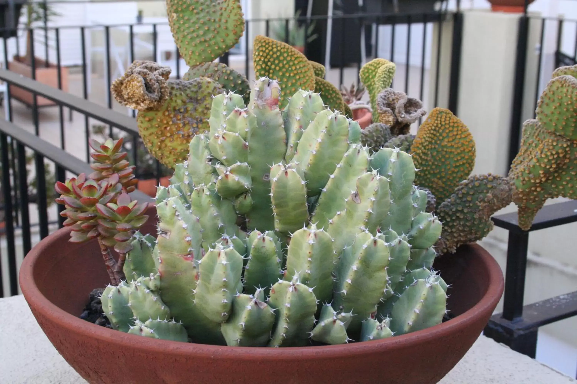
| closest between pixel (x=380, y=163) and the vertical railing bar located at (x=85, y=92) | Pixel (x=380, y=163) |
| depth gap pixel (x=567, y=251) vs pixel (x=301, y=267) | 1.83 metres |
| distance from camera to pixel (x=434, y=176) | 1.70 metres |
